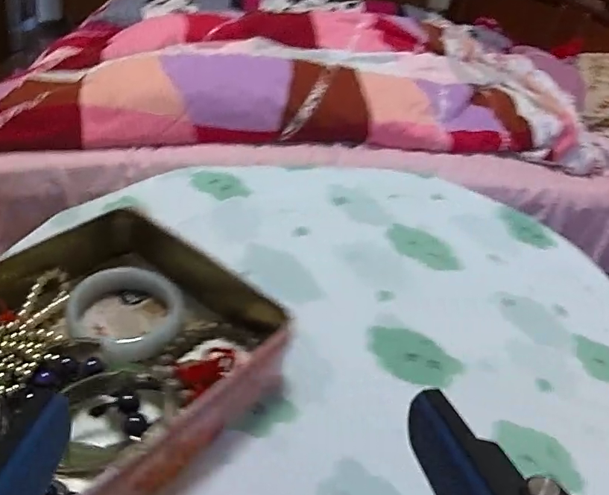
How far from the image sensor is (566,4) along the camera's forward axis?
5.356 feet

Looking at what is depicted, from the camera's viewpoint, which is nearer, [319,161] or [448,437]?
[448,437]

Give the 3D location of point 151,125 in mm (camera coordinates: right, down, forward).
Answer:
(-273, -226, 780)

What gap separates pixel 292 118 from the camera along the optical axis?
856 millimetres

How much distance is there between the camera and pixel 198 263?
0.902 ft

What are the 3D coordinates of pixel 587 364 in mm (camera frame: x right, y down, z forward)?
(220, 84, 292)

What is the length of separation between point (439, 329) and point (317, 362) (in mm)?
95

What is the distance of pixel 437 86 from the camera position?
103.1 centimetres

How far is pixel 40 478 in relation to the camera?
0.080 m

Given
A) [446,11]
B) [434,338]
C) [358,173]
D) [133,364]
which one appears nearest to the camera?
[133,364]

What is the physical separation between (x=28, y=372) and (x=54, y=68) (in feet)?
3.514

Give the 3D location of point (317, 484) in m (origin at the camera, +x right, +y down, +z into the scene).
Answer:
(0.010, 0.118, 0.207)

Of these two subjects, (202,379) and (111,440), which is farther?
(202,379)

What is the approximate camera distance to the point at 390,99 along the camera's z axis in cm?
94.9

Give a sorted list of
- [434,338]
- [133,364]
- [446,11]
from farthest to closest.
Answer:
[446,11]
[434,338]
[133,364]

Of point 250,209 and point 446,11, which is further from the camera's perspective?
point 446,11

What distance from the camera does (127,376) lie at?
0.217 m

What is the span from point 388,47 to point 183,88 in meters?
0.633

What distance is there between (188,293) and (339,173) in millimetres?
229

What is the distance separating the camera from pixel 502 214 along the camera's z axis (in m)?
0.434

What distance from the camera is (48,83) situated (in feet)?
2.626

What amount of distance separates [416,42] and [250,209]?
3.680 feet

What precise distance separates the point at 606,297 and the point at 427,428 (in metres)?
0.361
